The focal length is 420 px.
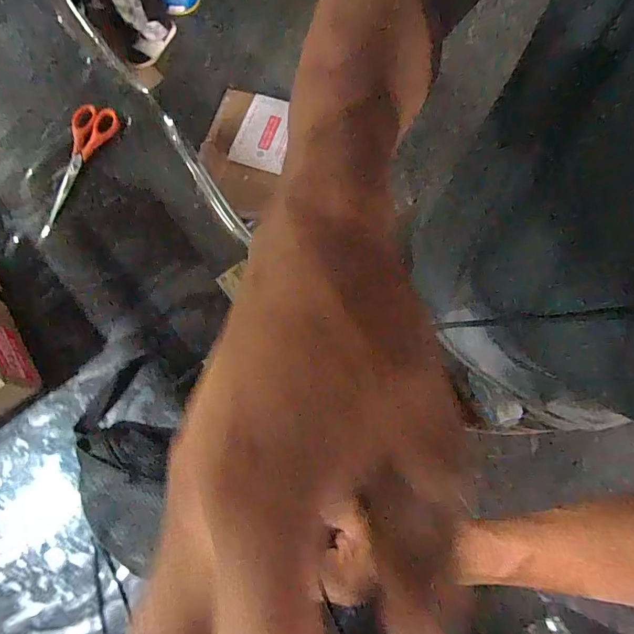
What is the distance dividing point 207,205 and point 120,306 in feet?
0.577

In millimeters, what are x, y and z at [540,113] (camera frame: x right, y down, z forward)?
(134, -125, 281)

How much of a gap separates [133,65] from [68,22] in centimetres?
107.2

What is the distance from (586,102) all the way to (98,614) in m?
0.594

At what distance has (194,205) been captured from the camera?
0.547 metres

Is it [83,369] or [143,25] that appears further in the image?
[143,25]

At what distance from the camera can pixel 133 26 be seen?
1399 mm

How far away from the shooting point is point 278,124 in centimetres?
154.1

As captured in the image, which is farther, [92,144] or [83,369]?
[92,144]

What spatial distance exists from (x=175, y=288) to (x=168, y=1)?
5.167ft

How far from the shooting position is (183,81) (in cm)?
179.0

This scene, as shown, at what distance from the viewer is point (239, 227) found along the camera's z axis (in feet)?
1.736

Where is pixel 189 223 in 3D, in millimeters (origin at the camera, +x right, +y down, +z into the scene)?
(-176, -125, 543)

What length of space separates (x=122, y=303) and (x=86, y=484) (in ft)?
0.710

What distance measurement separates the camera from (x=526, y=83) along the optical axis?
0.909 ft

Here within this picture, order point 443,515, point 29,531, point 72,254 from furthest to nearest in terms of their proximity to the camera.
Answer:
point 72,254, point 29,531, point 443,515

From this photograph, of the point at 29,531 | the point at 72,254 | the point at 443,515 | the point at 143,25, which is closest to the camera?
the point at 443,515

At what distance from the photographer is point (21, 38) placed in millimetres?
595

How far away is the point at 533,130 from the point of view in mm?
286

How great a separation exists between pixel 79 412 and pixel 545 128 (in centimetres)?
50.5

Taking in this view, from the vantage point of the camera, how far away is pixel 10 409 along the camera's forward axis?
439 millimetres

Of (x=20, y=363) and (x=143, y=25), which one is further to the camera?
(x=143, y=25)

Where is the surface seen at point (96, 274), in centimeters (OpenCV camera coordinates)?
(-29.1, -5.5, 50.8)
